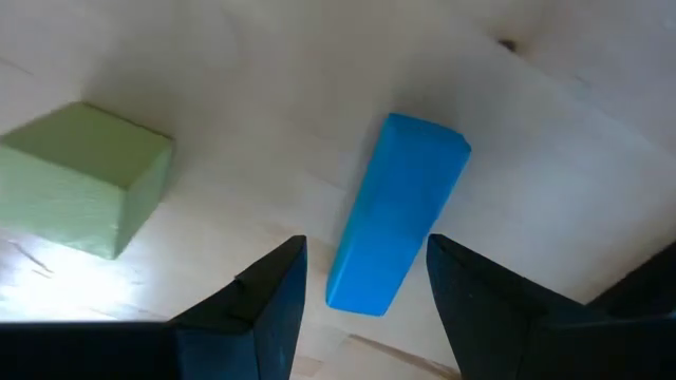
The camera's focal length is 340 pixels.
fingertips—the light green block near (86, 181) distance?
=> 3.2 in
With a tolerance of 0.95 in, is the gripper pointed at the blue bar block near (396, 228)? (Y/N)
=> Y
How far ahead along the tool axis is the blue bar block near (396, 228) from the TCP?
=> 0.2 in
